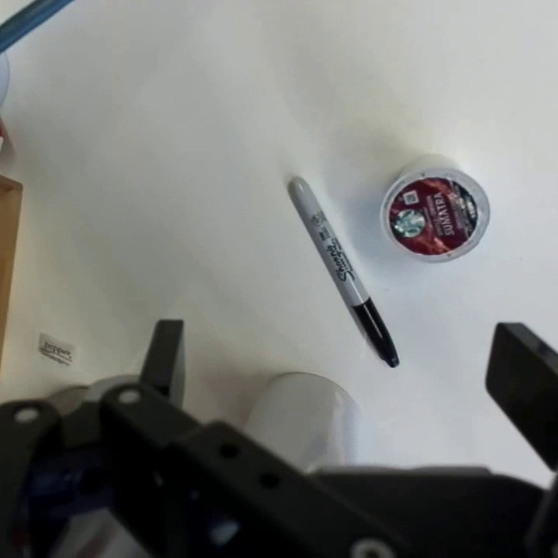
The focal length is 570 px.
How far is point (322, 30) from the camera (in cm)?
29.3
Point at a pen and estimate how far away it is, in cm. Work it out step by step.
Pixel: (356, 297)
Opposite edges: (292, 179), (394, 367)
Apparent size = sqrt((394 - 292)**2 + (367 - 179)**2) = 214 px
True size ~ 13.5 cm
Distance = focal length * true size / apparent size = 570 * 13.5 / 214 = 36.0 cm
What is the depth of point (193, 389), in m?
0.423
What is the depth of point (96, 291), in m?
0.408
